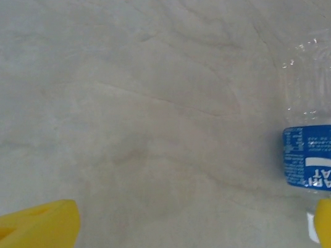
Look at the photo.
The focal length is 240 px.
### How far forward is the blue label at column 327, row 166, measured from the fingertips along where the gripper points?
6.6 cm ahead.

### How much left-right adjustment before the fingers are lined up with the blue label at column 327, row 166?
9.1 cm right, approximately.

